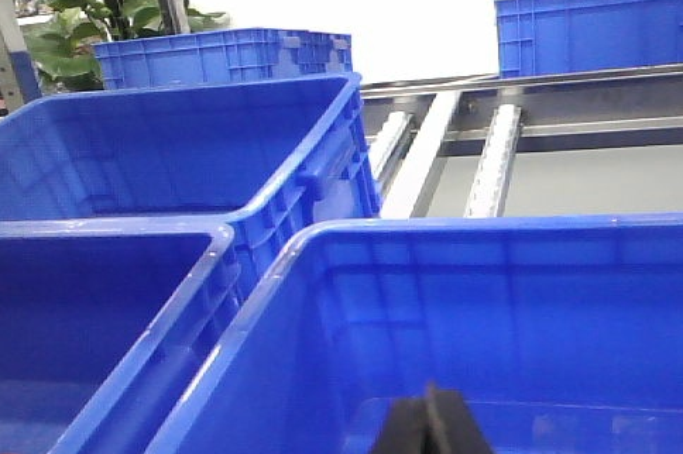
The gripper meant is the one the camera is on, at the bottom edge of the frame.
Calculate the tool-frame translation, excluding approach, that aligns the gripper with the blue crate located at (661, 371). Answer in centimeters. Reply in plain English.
In the gripper's frame, pointing the fingers straight at the blue crate located at (661, 371) calls for a shift of 16.5 centimeters to the right and 17.2 centimeters down.
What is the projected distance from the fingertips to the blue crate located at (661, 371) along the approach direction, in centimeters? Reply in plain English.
32.7 centimeters or so.
